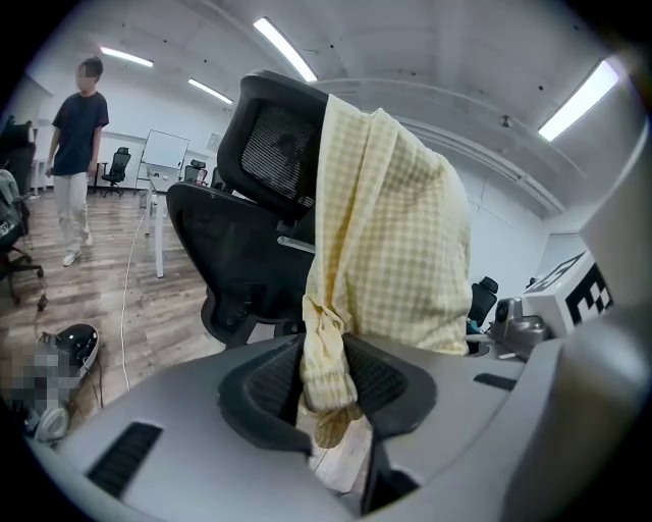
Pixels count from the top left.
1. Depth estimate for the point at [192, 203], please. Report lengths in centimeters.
That's 19.2 cm.
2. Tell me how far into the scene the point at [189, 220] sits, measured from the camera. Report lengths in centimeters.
That's 21.4 cm.
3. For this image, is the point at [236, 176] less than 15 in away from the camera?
yes
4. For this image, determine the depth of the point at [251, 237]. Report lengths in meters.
It's roughly 0.250 m from the lens.
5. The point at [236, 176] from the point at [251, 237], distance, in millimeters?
I'd say 102 mm.
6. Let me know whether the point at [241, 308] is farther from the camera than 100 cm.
no
